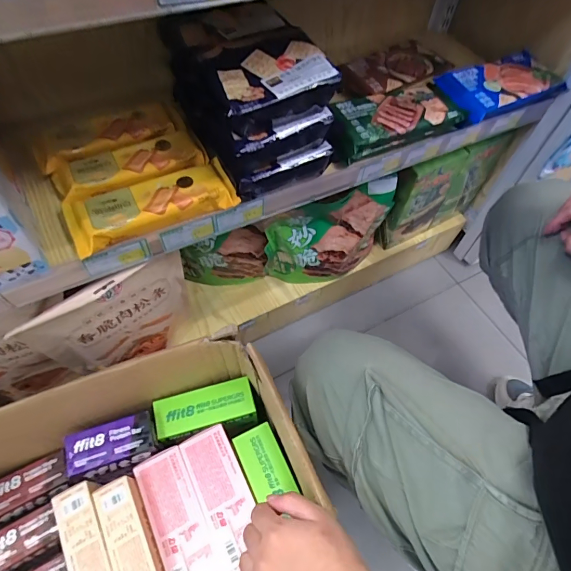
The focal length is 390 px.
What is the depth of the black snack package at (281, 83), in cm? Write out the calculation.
Endpoints: (212, 95), (336, 67)
Actual span ≈ 14.7 cm
Span in pixels = √((336 − 212)² + (95 − 67)²) = 127 px
Distance = focal length × actual span / span in pixels = 390 × 14.7 / 127 = 45.1 cm
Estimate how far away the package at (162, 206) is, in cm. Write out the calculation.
Endpoints: (70, 236), (228, 181)
Actual span ≈ 21.1 cm
Span in pixels = √((228 − 70)² + (236 − 181)²) = 167 px
Distance = focal length × actual span / span in pixels = 390 × 21.1 / 167 = 49.3 cm
